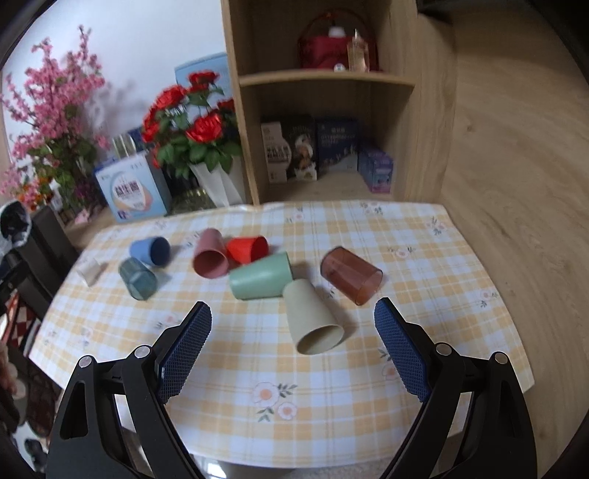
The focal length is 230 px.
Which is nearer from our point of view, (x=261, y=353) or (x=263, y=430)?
(x=263, y=430)

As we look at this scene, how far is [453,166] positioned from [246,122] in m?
0.56

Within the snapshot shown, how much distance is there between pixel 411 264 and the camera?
0.43 meters

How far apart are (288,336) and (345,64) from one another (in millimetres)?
709

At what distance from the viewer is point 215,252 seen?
482mm

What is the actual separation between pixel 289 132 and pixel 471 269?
65.6 cm

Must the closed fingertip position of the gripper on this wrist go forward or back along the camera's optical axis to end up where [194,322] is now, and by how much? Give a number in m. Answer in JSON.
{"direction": "back", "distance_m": 0.038}

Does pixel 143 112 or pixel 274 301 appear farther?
pixel 143 112

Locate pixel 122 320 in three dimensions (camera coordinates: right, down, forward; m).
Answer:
(-0.360, 0.162, 0.369)

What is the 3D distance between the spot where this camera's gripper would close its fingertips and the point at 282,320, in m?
0.25

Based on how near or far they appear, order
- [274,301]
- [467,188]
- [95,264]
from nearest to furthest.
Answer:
[274,301] → [467,188] → [95,264]

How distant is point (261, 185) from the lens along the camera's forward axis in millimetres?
640

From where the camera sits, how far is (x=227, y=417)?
0.794ft

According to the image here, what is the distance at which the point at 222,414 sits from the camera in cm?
24.5

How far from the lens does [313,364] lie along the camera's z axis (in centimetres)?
30.1

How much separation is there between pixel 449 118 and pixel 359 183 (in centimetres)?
39.9

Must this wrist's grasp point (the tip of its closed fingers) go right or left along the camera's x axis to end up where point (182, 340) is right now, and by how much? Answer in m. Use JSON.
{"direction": "left", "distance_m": 0.045}

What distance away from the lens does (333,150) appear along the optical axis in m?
0.78

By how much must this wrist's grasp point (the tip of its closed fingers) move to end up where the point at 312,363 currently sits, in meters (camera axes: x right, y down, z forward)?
(0.032, 0.138, 0.173)

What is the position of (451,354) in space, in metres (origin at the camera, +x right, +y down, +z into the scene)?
(0.061, 0.041, 0.062)

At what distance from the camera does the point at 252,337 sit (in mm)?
344

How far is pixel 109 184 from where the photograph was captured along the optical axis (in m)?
0.63

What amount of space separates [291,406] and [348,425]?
83mm

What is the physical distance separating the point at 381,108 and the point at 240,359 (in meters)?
0.80

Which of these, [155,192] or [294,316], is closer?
[294,316]

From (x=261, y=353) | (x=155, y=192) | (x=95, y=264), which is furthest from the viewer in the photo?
(x=155, y=192)

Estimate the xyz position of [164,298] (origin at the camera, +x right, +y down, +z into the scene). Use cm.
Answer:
(-26.4, 11.1, 41.5)
